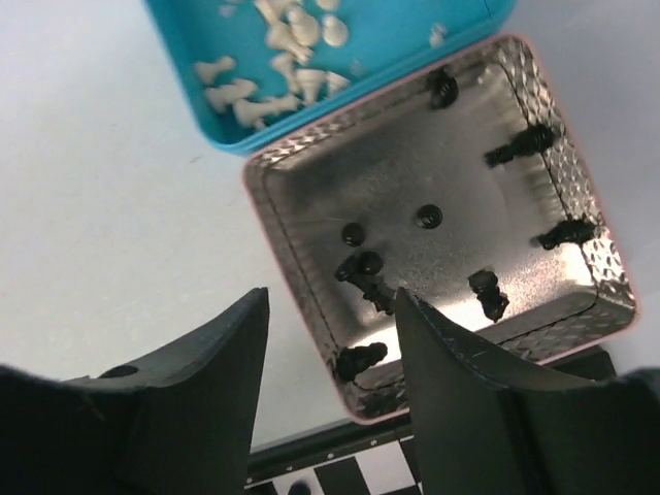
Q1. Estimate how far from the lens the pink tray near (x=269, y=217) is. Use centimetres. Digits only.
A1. 25.6

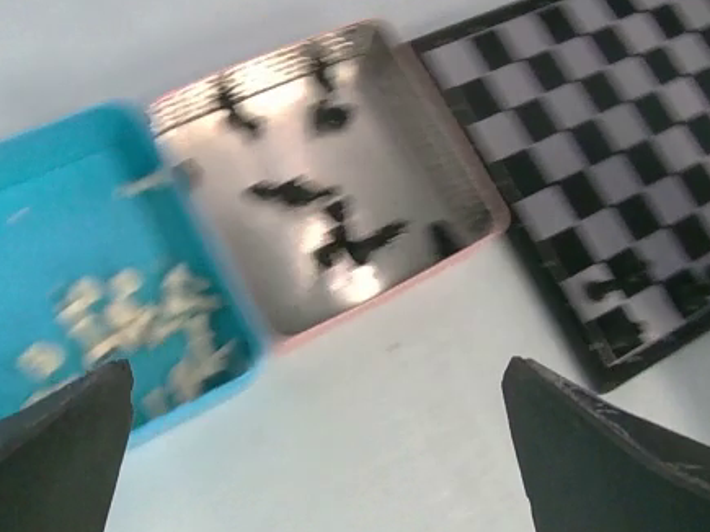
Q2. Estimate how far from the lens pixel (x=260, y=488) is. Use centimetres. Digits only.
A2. 37.8

